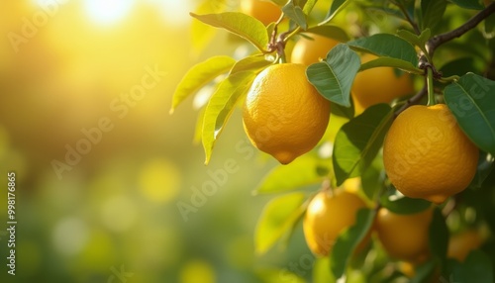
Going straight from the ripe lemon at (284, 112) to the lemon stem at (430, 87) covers 13cm.
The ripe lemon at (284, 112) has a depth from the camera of 79cm.
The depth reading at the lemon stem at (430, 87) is 82cm.
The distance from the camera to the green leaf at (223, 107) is 84cm.
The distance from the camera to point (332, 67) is 79cm.
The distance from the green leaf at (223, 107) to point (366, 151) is 14cm.
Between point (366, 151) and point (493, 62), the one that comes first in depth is point (366, 151).
